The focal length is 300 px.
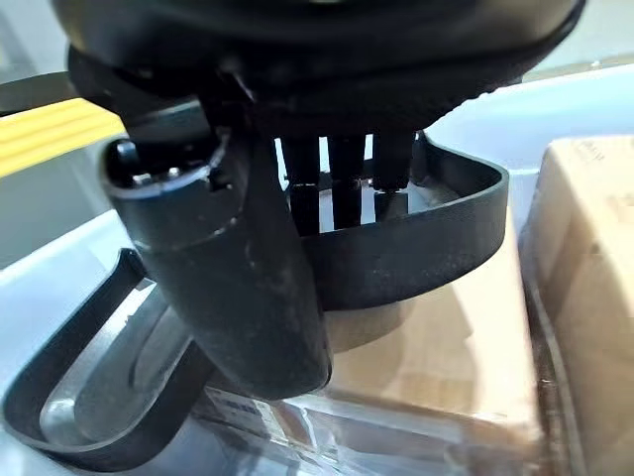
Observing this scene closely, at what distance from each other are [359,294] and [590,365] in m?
0.117

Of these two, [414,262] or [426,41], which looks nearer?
[426,41]

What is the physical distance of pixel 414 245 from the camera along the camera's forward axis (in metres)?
0.083

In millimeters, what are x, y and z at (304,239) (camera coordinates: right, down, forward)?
(-3, -2, 80)

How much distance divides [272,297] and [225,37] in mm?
45

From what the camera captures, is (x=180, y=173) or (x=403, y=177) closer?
(x=180, y=173)

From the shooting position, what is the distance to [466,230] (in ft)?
0.293

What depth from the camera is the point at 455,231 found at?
0.087 meters

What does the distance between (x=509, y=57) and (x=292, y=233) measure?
47 millimetres

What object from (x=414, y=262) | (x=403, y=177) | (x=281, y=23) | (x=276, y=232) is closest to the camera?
(x=281, y=23)

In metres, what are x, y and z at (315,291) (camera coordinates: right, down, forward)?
(0.000, 0.011, 0.074)

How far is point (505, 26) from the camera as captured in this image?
0.131ft

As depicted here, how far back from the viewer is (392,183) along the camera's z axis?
0.125 m

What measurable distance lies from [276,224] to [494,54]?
45 mm

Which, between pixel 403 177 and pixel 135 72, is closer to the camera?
pixel 135 72

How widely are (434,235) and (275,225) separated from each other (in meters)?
0.048

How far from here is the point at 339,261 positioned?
8.1 cm

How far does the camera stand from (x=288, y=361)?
0.072 meters

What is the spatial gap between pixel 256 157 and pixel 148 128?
1.8cm

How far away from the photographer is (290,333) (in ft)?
0.226

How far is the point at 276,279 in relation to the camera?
0.204 feet

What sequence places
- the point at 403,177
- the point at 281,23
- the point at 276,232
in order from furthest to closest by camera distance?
the point at 403,177, the point at 276,232, the point at 281,23

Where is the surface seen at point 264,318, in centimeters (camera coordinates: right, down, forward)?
(-1.1, 1.5, 6.5)
